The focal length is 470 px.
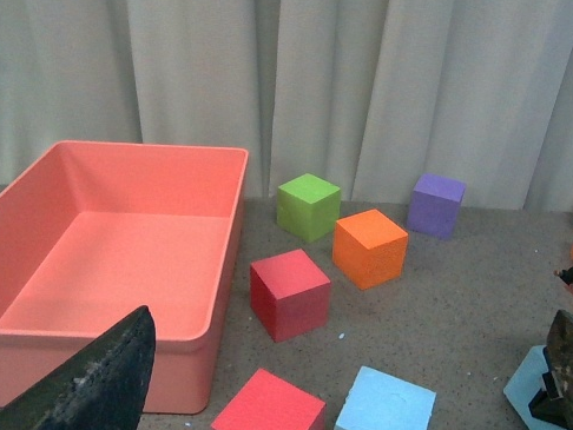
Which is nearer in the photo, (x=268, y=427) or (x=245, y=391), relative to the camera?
(x=268, y=427)

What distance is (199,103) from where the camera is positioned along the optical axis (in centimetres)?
65.0

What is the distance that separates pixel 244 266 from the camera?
0.57 metres

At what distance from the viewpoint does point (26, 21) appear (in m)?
0.62

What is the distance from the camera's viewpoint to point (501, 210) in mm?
713

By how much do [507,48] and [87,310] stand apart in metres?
0.59

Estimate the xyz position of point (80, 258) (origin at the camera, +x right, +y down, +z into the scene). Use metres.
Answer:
(-0.247, 0.053, 0.571)

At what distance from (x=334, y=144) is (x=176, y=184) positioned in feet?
0.75

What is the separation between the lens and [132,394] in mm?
88

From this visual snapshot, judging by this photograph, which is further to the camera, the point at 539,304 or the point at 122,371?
the point at 539,304

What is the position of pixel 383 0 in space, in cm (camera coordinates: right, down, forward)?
(12.1, -26.5, 59.0)

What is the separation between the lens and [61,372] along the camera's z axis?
76 mm

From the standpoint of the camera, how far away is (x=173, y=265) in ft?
1.86

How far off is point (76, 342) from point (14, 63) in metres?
0.48

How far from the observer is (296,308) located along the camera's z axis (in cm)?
45.2

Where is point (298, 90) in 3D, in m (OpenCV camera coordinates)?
(0.017, -0.164, 0.628)

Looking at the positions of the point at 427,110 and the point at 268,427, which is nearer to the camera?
the point at 268,427

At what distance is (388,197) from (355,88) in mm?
168

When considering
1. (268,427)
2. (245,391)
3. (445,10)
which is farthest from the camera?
(445,10)

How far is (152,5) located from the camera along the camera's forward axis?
1.935ft

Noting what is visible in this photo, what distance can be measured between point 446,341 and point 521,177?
333mm

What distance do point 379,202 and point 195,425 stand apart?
43.9 cm

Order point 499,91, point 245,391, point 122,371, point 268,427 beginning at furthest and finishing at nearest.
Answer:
point 499,91 → point 245,391 → point 268,427 → point 122,371
